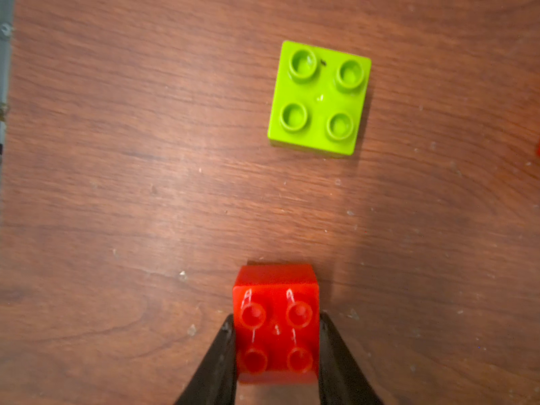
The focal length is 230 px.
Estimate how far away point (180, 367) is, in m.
0.11
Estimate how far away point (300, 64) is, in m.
0.08
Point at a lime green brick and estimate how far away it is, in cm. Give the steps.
Pixel: (321, 85)
Endpoints: (274, 90), (362, 106)
Span in pixels = √((362 − 274)² + (106 − 90)²) = 89 px
Real span ≈ 3.1 cm
Depth = focal length × real span ÷ span in pixels = 230 × 3.1 ÷ 89 = 8.0 cm
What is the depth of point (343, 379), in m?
0.06
